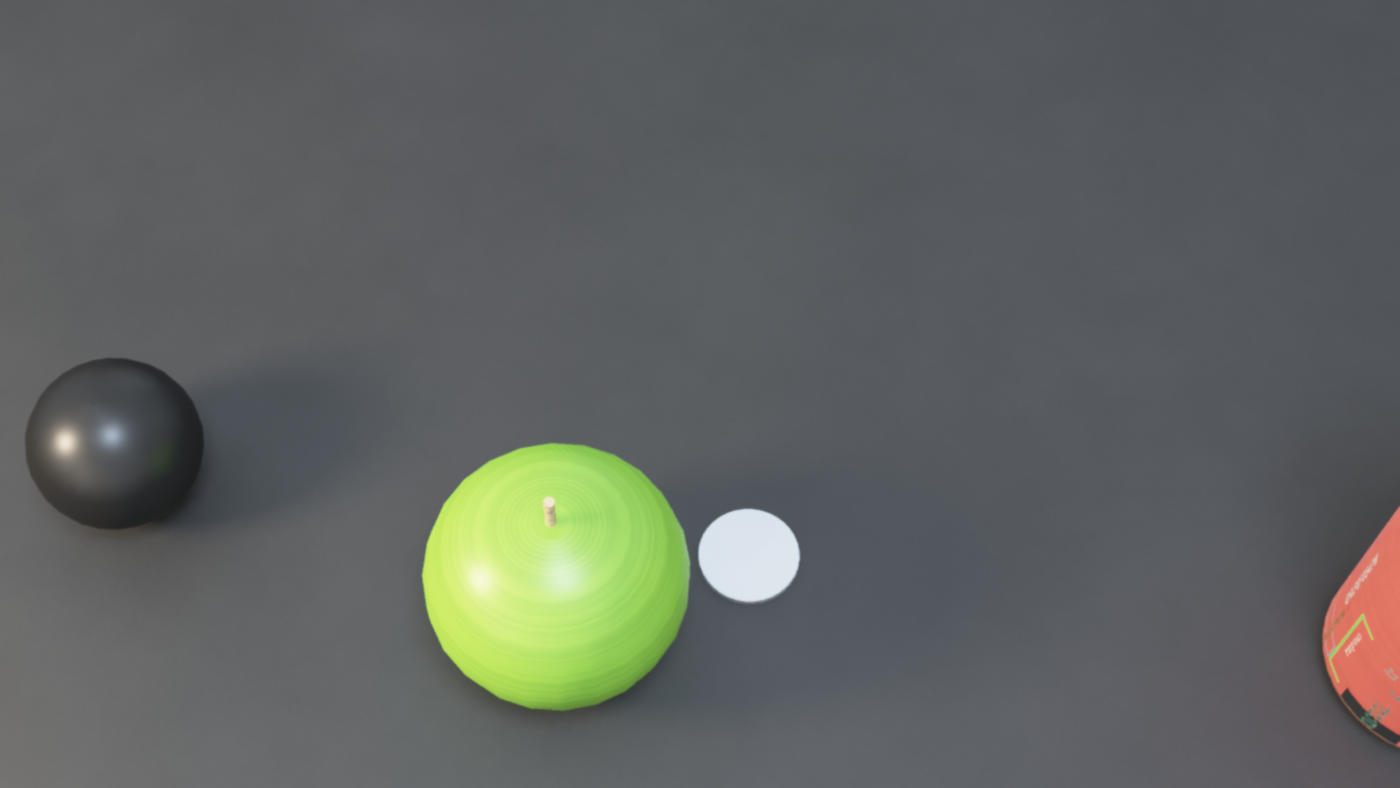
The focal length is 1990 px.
[request] What is the Euclidean distance between the coin located at (748, 556) and the ball located at (114, 443)? In cm, please.
[reply] 15.8cm.
[request] If I'm looking through this camera, how far away is the ball located at (114, 443)? In cm, please.
[reply] 47.4cm.
[request] Quick one: depth of the spot at (597, 627)? In cm, please.
[reply] 44.3cm.
